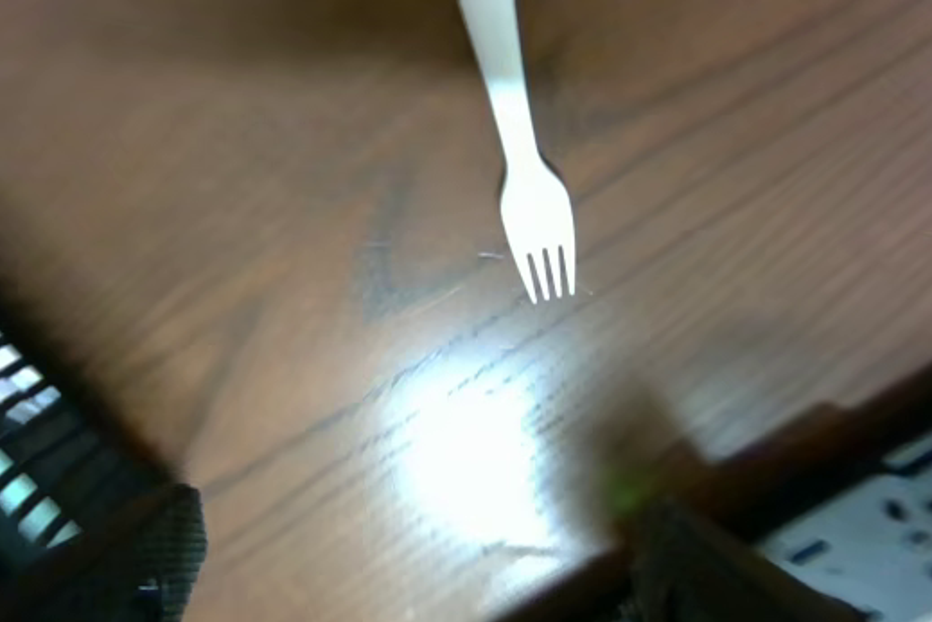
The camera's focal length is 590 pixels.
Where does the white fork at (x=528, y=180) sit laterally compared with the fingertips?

43 millimeters to the right

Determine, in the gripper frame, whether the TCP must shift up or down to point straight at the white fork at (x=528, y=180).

Up

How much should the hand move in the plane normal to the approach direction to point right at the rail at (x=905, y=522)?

177 millimeters to the right, 82 millimeters down

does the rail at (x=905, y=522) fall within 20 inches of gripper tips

Yes

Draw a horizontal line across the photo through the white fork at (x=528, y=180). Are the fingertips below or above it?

Below

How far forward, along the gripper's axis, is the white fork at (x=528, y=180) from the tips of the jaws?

Approx. 158 millimeters

